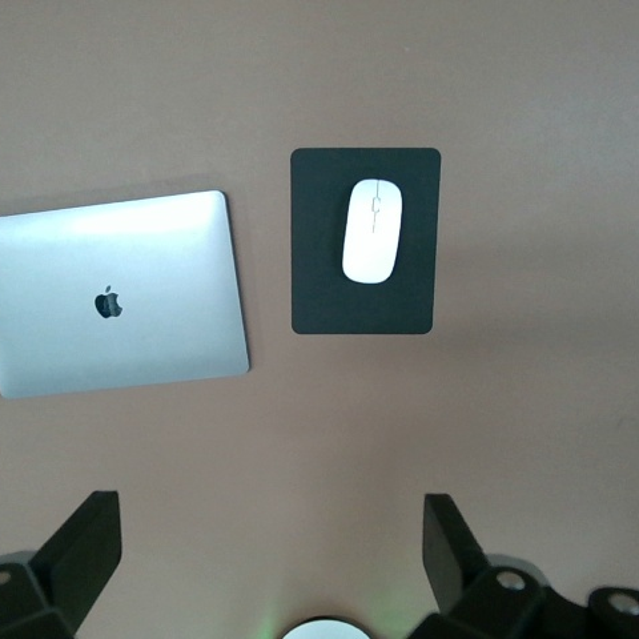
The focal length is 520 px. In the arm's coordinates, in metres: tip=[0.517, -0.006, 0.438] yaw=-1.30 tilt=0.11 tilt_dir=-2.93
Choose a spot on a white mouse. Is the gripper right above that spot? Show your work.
White mouse: pixel (372, 236)
Going straight down, the gripper lands at: (297, 305)
Error right in the image ~ 0.084 m
Error up in the image ~ 0.078 m
Image right, in the arm's axes = (cos(yaw), sin(yaw)) = (cos(-1.30), sin(-1.30)) = (0.267, -0.964)
Image up, in the arm's axes = (-sin(yaw), cos(yaw)) = (0.964, 0.267)
Move = error right * image right + error up * image up = 0.084 * (0.267, -0.964) + 0.078 * (0.964, 0.267) = (0.098, -0.060) m
Target = tip + move = (0.517, -0.006) + (0.098, -0.060) = (0.615, -0.066) m
Distance to move = sqrt(0.098**2 + (-0.060)**2) = 0.115 m
Lined up (within 0.02 m)? 0.115 >= 0.02, so no
